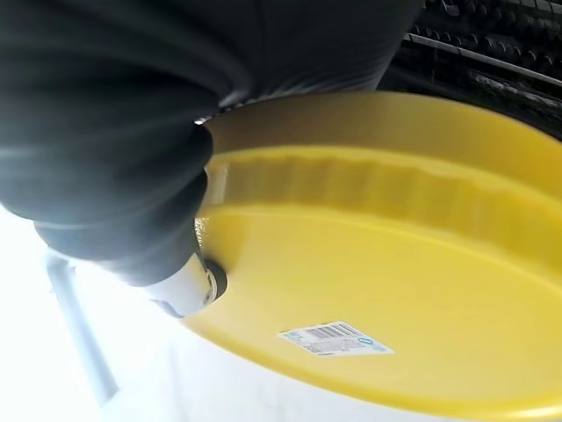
estimated depth of the point at (x=326, y=136): 73 millimetres
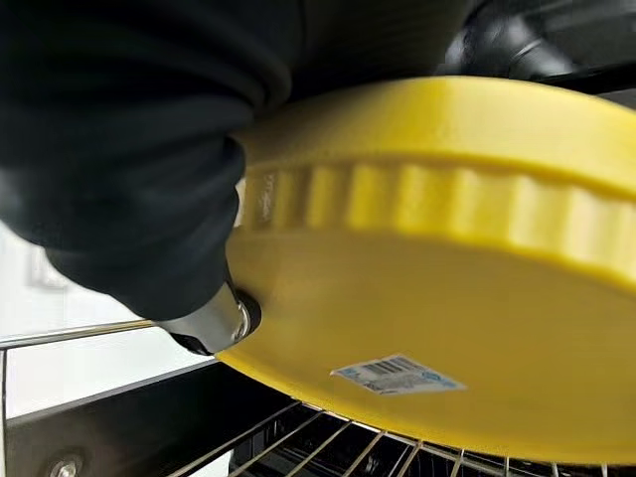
estimated depth of the point at (x=617, y=271): 60 millimetres
